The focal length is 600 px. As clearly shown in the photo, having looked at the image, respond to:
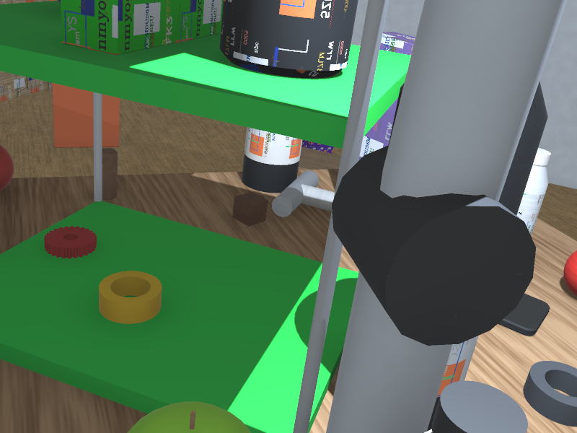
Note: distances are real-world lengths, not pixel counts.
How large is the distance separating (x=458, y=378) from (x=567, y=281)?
29.3cm

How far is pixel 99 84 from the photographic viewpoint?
330mm

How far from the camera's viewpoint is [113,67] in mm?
327

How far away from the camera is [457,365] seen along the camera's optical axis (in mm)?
400

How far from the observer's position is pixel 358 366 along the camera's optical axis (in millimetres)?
278

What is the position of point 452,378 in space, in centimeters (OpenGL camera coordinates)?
(11.1, -10.9, -40.4)

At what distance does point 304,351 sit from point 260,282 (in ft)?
0.341

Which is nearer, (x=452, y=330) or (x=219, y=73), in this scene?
(x=452, y=330)

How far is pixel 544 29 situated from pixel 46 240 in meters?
0.477

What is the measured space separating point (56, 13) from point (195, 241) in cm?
25.1

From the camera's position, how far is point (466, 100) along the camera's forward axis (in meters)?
0.218

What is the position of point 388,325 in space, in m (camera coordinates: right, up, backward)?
(0.044, -0.047, -0.261)

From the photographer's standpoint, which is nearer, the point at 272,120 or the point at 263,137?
the point at 272,120

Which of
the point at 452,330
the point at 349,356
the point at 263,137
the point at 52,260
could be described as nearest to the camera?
the point at 452,330

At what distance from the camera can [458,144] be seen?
0.224 m

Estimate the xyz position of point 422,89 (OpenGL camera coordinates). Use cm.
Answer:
(5.1, 4.8, -22.7)

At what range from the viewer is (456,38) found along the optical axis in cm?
21.3

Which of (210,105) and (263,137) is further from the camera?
(263,137)

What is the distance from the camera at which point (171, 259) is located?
1.890 feet

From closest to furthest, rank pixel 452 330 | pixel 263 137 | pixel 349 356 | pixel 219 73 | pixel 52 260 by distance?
pixel 452 330 → pixel 349 356 → pixel 219 73 → pixel 52 260 → pixel 263 137

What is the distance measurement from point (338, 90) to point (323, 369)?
219mm

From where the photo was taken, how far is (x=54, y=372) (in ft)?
1.406

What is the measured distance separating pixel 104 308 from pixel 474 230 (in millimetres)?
338
